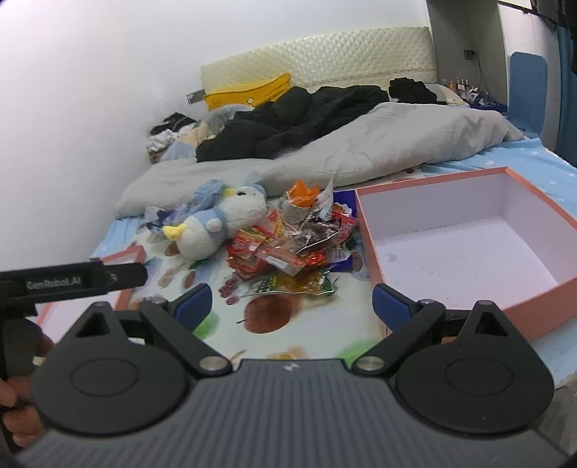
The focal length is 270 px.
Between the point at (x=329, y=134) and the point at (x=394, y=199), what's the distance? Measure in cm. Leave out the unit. 43.4
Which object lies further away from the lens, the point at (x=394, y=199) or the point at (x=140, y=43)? point at (x=140, y=43)
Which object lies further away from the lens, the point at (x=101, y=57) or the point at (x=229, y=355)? point at (x=101, y=57)
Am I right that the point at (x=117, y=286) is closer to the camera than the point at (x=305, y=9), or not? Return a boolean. True
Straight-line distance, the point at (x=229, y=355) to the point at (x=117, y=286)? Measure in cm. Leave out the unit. 25.9
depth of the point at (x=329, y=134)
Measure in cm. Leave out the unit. 81.5
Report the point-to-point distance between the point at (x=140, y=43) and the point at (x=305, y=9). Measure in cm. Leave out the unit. 133.1
